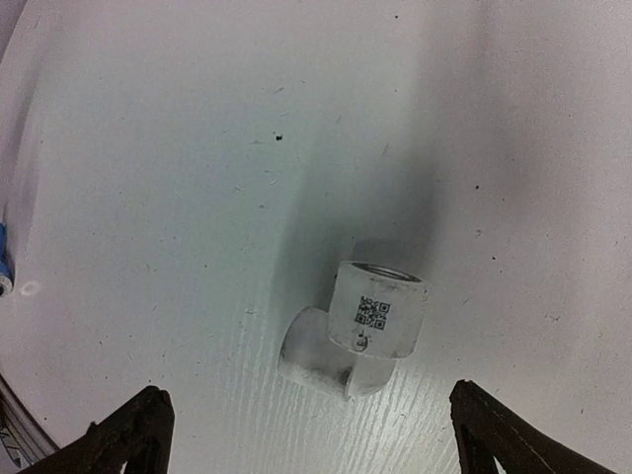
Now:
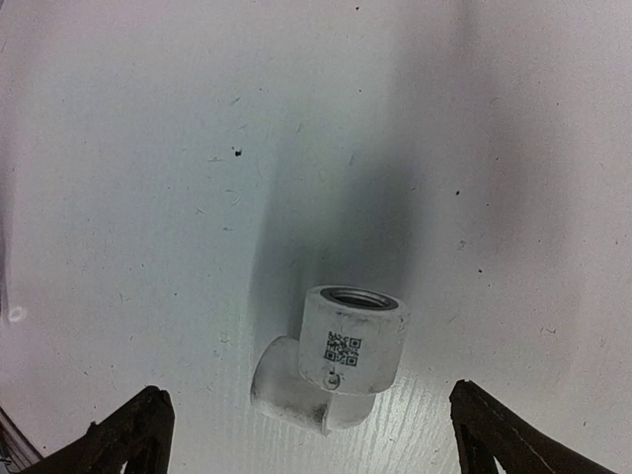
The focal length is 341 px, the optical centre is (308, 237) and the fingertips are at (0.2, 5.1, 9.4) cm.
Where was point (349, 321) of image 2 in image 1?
[380, 287]
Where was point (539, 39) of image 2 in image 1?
[553, 56]
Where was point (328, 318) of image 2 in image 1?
[361, 284]
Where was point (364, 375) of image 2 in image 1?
[390, 339]
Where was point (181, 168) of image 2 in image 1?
[221, 148]
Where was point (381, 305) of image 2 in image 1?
[407, 278]
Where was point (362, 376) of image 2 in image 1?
[388, 340]
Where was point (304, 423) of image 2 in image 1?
[328, 386]
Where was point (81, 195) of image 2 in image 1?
[115, 168]
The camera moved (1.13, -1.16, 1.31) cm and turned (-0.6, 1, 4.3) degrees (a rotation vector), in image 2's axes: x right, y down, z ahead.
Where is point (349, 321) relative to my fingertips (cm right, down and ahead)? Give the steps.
Same point in image 1: (380, 287)
Lens distortion: small
Corrected for the turn = (380, 287) rotated by (0.6, -1, -4.3) degrees = (377, 278)
Shift in y = 278 - 321 = -43 px
Pixels from centre = 278 - 237 = 41 px
Depth = (focal length * move down - pixels from centre * move ahead) / shift = (341 * (-1.16) - 41 * 1.31) / (-43) = (-395.56 - 53.71) / (-43) = -449.27 / (-43) = 10.4 cm
Right of the camera = (x - centre x) * depth / focal length = (349 - 308) * 10.4 / 341 = 1.3 cm
Down from the camera = (y - centre y) * depth / focal length = (321 - 237) * 10.4 / 341 = 2.6 cm
From the fingertips = (right, down, depth) - fingertips = (1.3, 2.6, 10.4) - (0.2, 5.1, 9.4) = (1.1, -2.5, 1.0) cm
Would the fingertips close on that exact spot? no
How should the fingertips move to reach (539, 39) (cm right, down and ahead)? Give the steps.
Same point in image 1: (553, 56)
Lens distortion: too large to triangulate
Depth by eye: about 10.8 cm
Right of the camera: about 10.2 cm
Down from the camera: about -8.7 cm
From the fingertips = (right, down, depth) - fingertips = (10.2, -8.7, 10.8) - (0.2, 5.1, 9.4) = (10.0, -13.8, 1.4) cm
Would the fingertips close on that exact spot? no
